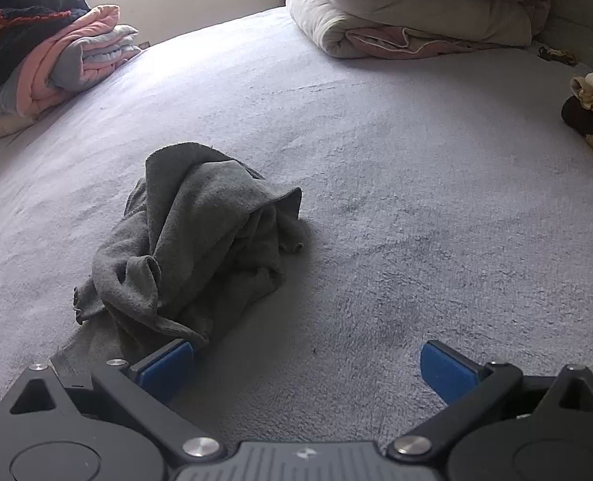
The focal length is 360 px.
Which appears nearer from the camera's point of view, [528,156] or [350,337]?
[350,337]

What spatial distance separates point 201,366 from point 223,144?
1.010 feet

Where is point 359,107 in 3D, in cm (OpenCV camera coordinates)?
(8.4, -18.0, 45.7)

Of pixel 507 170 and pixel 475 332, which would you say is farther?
pixel 507 170

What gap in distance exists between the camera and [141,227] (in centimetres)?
26.5

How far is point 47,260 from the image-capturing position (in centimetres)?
37.5

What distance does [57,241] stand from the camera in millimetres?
397

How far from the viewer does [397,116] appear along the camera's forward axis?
42.2 cm

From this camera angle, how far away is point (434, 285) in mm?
246

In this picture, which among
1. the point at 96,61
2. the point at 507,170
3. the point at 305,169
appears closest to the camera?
the point at 507,170

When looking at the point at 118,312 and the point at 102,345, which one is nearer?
the point at 118,312

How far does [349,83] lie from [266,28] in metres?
0.642

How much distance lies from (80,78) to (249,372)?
3.934 feet

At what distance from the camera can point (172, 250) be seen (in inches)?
8.88

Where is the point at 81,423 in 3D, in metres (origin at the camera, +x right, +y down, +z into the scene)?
(-0.045, 0.037, 0.057)

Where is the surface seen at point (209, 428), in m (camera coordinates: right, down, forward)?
(-0.056, 0.119, 0.201)

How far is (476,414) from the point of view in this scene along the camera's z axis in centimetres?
6.4

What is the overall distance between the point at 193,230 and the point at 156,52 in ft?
4.103

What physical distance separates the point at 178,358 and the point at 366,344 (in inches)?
5.65

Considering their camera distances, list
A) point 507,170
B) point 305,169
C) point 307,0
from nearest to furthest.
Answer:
point 507,170 < point 305,169 < point 307,0

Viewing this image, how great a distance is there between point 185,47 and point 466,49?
905 millimetres

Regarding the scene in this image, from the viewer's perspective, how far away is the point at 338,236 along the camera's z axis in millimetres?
302

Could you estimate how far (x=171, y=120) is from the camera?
1.892 ft
